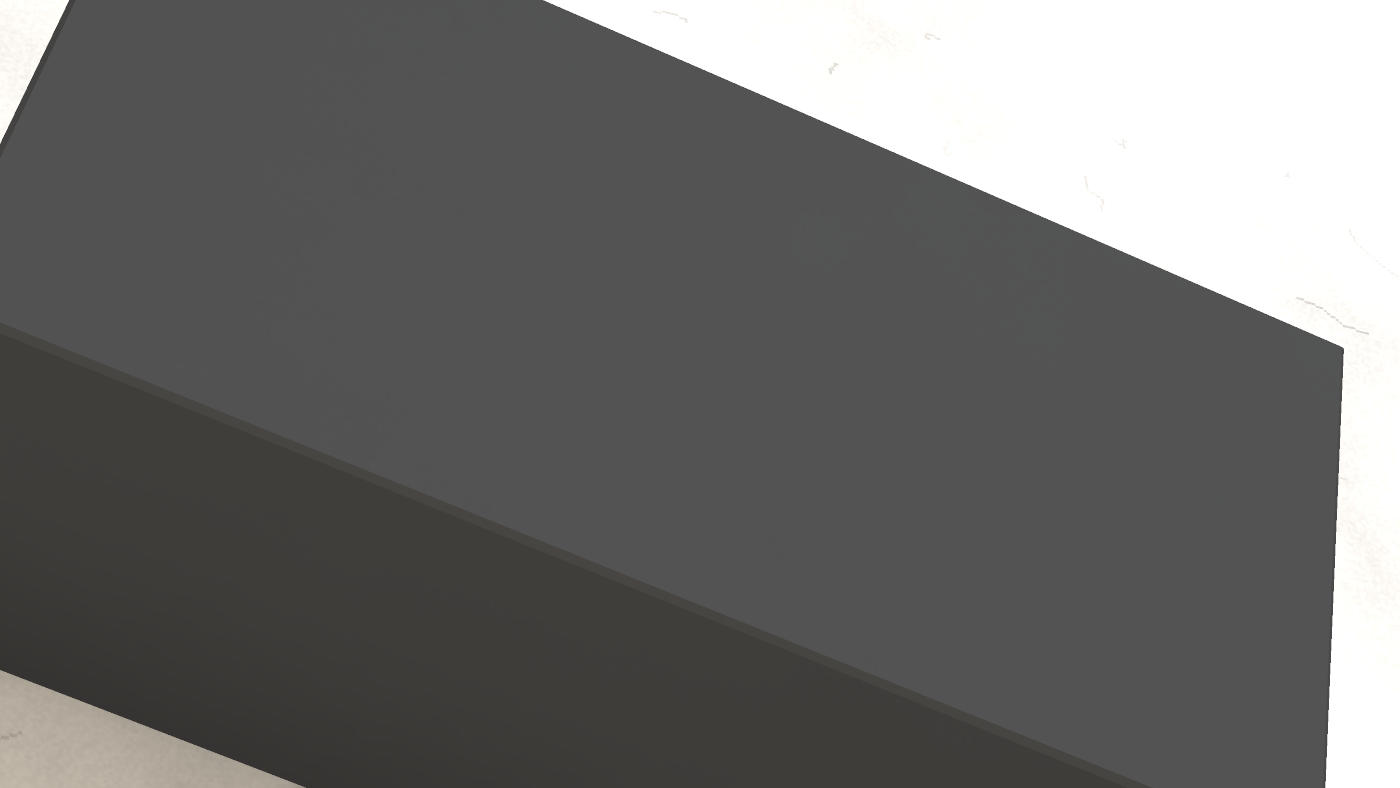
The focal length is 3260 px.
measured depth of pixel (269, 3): 42.1 cm.
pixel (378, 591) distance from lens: 39.4 cm.
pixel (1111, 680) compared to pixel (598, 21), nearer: Pixel (1111, 680).
